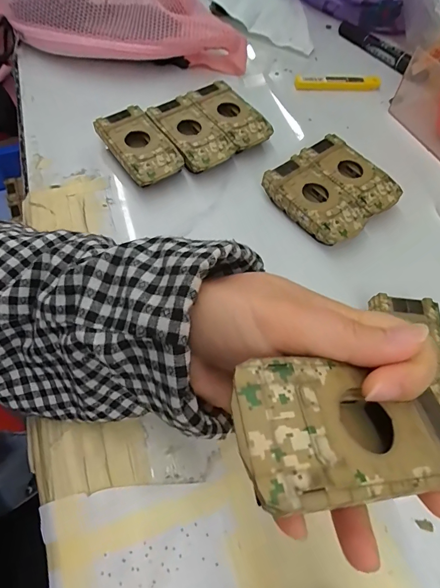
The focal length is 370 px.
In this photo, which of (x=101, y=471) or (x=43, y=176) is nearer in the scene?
(x=101, y=471)

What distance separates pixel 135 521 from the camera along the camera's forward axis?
0.733 feet

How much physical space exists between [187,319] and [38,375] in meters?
0.127

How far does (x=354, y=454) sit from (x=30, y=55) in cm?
53.7

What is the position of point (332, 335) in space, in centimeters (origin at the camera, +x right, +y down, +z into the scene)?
(4.4, 1.6, 14.4)

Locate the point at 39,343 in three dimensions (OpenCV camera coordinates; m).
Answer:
(-0.098, 0.027, 0.200)

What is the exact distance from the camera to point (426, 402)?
152 mm

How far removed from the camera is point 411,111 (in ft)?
1.469

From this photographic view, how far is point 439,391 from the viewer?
0.251m

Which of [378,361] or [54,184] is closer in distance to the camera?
[378,361]

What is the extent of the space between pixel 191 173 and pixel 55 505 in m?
0.290

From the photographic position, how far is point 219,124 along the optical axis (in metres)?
0.373

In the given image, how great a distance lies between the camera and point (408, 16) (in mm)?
471

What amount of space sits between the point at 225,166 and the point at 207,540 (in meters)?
0.312

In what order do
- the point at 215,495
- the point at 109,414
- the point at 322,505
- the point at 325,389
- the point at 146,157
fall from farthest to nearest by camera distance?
the point at 146,157 → the point at 215,495 → the point at 109,414 → the point at 325,389 → the point at 322,505

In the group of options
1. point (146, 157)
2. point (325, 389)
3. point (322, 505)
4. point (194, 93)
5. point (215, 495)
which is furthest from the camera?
point (194, 93)

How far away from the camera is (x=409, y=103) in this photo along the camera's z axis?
17.75 inches

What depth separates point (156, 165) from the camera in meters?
0.343

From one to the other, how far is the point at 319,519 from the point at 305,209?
0.774 feet

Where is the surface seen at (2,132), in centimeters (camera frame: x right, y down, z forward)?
(-48.8, -36.3, 82.7)

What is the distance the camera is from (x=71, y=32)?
41.3cm

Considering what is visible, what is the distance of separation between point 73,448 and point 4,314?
98 millimetres
